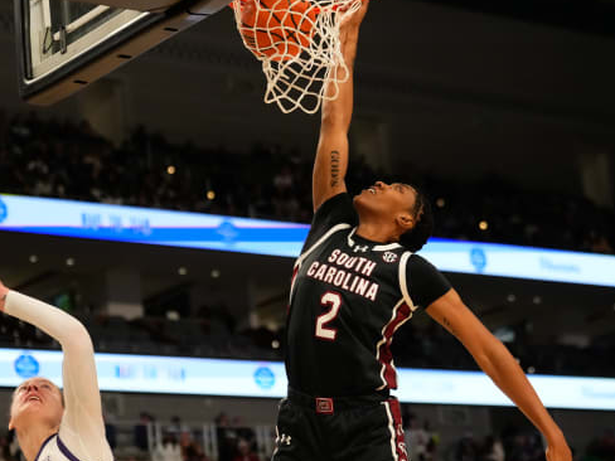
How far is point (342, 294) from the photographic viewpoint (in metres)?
4.43

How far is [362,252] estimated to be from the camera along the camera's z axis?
4564mm

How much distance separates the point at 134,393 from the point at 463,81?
1165 cm

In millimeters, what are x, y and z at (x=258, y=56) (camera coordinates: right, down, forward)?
(-216, -778, 5593)

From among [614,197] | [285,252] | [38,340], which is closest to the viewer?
[38,340]

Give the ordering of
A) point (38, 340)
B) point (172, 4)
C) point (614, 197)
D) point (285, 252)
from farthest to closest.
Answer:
point (614, 197), point (285, 252), point (38, 340), point (172, 4)

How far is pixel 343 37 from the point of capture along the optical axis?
5180mm

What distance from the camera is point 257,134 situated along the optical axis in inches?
1096

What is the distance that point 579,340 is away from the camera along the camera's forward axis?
3049cm

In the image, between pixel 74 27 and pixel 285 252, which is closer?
pixel 74 27

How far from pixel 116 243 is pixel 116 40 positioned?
16.5 meters

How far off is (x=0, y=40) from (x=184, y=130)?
15.8 feet

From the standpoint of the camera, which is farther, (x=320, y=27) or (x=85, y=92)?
(x=85, y=92)

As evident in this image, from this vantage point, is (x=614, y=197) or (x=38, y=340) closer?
(x=38, y=340)

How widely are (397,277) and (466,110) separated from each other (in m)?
24.7

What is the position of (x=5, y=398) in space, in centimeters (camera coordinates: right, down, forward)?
(-471, 263, 1961)

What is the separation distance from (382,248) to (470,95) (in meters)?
24.2

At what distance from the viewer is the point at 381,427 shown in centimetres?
434

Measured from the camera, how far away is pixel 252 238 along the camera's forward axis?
73.7 feet

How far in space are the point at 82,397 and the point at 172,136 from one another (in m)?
22.8

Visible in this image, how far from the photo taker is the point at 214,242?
22.0 metres

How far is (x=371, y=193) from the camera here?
4703mm

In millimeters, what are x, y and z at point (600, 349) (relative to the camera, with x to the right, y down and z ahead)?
(6154, 2501, 26423)
